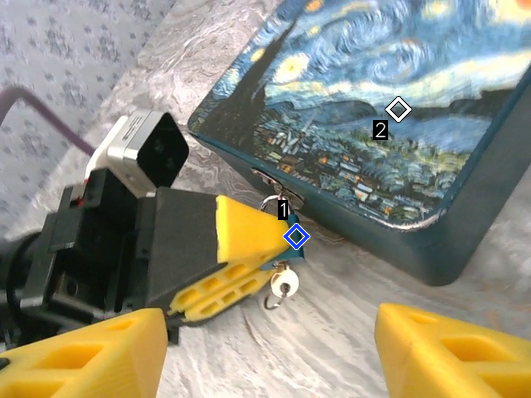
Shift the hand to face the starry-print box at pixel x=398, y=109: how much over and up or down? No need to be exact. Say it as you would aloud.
Right: five centimetres, up: five centimetres.
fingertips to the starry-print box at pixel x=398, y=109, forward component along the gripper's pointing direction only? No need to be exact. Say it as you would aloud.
Six centimetres.
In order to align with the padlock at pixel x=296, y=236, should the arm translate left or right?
Right.
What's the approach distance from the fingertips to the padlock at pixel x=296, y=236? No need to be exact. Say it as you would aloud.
Seven centimetres.
